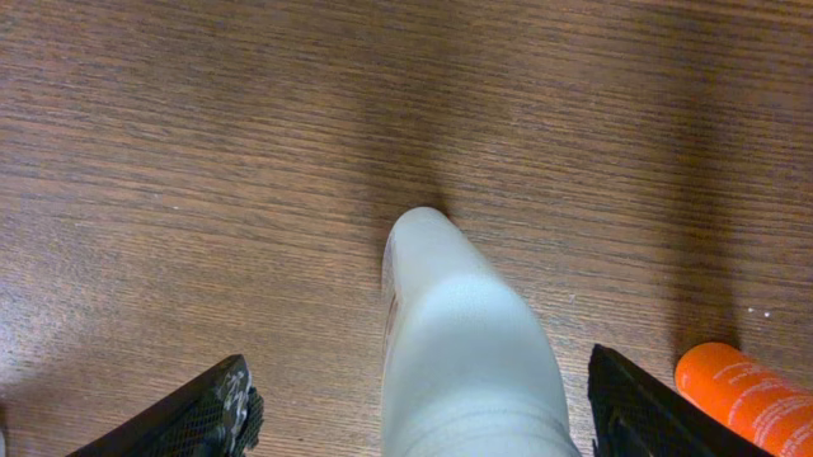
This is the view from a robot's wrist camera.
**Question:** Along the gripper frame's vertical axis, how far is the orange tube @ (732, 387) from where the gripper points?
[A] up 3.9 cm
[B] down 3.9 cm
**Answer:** B

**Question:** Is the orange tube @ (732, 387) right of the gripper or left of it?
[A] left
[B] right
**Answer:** B

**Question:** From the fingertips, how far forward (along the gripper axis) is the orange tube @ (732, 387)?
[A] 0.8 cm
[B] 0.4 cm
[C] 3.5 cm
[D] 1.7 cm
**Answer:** C

